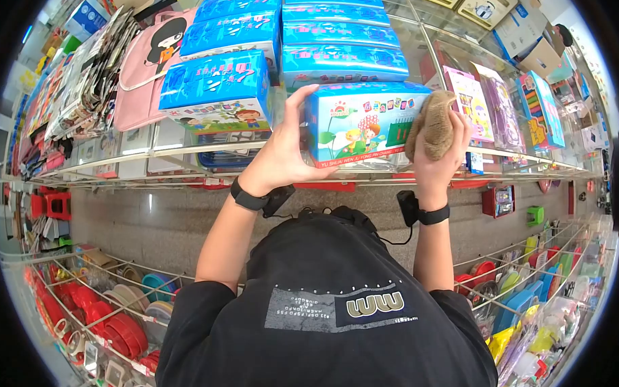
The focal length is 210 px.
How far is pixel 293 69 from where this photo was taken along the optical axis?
268 millimetres

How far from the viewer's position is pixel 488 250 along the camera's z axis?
5.098ft

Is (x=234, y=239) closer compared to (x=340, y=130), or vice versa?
(x=340, y=130)

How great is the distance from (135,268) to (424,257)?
6.997 feet

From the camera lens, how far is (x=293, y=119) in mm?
250

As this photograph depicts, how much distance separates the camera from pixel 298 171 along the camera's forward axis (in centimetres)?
28.9

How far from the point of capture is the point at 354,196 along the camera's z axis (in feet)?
5.087

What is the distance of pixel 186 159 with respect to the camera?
687mm

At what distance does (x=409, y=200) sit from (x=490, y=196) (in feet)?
6.521

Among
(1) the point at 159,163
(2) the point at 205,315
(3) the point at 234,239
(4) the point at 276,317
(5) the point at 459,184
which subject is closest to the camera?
(4) the point at 276,317

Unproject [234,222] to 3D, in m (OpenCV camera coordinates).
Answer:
(-0.116, 0.046, 0.306)

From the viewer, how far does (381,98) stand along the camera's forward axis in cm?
24.6

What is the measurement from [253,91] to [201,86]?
3.16 inches

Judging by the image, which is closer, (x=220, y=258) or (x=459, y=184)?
(x=220, y=258)

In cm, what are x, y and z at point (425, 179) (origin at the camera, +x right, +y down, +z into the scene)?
(18.0, -2.0, 28.8)

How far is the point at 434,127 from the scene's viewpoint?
9.56 inches

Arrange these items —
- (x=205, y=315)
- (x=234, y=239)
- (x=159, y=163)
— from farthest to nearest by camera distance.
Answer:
(x=159, y=163) > (x=234, y=239) > (x=205, y=315)

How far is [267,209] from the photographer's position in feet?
1.197

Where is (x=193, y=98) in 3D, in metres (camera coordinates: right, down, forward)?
(-0.160, -0.129, 0.233)

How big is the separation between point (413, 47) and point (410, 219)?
89.0 centimetres

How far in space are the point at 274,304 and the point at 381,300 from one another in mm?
120

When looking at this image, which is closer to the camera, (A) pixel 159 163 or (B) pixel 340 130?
(B) pixel 340 130

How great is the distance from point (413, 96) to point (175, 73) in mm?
363
